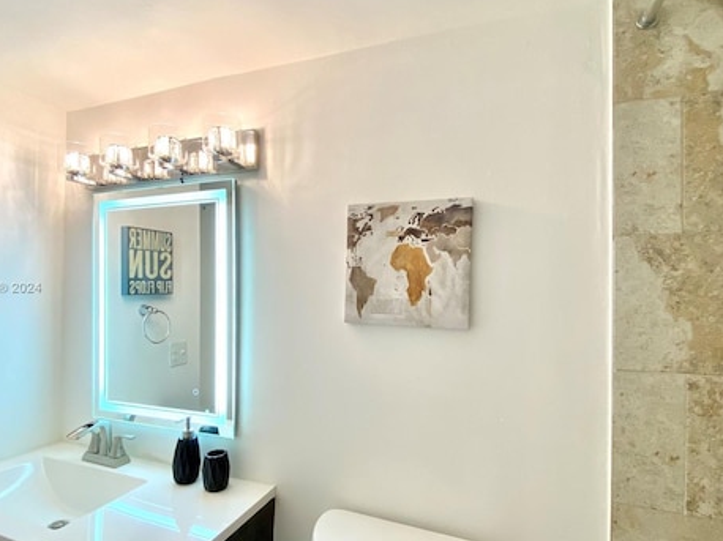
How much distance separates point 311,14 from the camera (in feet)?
3.99

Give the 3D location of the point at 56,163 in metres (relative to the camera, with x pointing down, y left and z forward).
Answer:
(-0.46, 1.31, 1.76)

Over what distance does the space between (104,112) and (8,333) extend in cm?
97

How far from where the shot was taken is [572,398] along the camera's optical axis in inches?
44.8

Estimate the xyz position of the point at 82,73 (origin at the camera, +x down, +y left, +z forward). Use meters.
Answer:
(-0.70, 1.00, 1.49)

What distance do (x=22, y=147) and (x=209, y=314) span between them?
1.02 m

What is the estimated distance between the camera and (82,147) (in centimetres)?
167

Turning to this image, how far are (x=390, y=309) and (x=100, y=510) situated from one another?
1.09m

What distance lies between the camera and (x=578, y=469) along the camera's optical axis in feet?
3.70

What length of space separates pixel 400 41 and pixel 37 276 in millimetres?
1665

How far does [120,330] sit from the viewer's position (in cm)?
167

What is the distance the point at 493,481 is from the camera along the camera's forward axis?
3.91 ft

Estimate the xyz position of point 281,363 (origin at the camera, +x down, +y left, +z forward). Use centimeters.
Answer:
(32, 28, 142)

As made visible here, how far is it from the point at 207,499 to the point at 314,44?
1.50m

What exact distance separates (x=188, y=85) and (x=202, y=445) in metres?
1.36

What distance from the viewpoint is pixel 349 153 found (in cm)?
138

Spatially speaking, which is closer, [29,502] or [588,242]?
[588,242]

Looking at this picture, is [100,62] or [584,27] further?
[100,62]

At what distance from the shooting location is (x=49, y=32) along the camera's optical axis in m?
1.26

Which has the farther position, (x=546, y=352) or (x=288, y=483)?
(x=288, y=483)

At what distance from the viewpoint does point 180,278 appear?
1.59 m
